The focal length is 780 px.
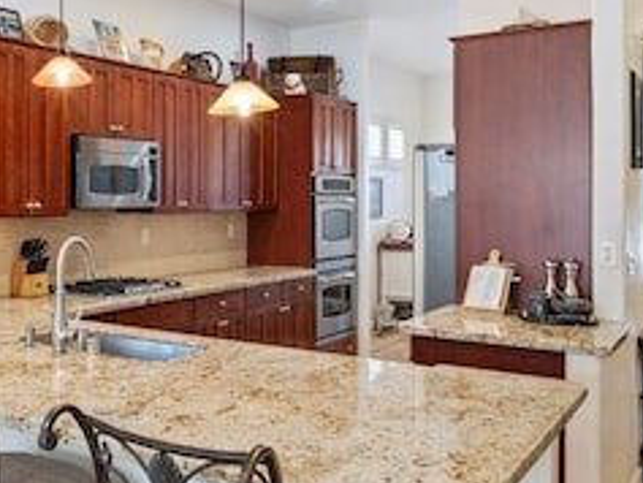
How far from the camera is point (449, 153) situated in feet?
32.1

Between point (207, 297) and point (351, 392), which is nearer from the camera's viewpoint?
point (351, 392)

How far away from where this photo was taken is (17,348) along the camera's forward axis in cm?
271

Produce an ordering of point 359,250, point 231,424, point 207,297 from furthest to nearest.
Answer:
point 359,250 → point 207,297 → point 231,424

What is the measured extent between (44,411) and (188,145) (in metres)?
3.77

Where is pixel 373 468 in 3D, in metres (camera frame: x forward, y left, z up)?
(1.71, -0.09, -0.46)

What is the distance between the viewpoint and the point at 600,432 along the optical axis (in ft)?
11.5

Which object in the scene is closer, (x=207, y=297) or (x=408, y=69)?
(x=207, y=297)

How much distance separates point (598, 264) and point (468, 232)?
0.62 m

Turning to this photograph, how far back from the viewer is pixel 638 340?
431cm

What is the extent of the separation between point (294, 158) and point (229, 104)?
11.7 ft

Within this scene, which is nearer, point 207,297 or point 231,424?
point 231,424

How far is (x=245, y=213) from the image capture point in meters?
6.66

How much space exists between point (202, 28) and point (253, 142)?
0.99m

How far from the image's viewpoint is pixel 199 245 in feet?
20.1

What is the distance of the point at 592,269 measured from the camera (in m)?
4.02

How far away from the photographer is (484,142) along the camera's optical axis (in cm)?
426

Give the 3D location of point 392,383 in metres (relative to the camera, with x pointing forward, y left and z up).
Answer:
(2.46, -0.18, -0.41)

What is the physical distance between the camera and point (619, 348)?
150 inches

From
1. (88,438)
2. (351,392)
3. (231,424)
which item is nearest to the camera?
(88,438)

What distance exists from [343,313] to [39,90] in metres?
3.63

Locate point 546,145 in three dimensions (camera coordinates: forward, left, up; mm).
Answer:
(4126, -1010, 470)

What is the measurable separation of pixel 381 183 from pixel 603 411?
582 cm
